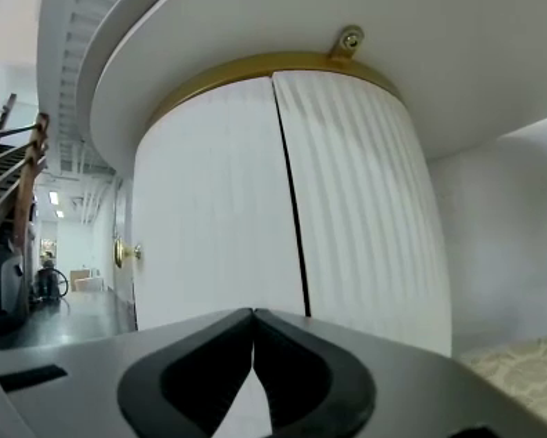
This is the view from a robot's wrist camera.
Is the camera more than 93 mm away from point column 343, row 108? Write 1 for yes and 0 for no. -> 1
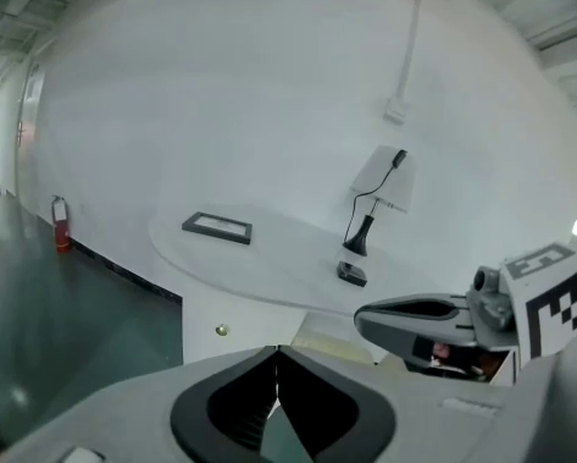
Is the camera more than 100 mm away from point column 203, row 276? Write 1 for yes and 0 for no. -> 1
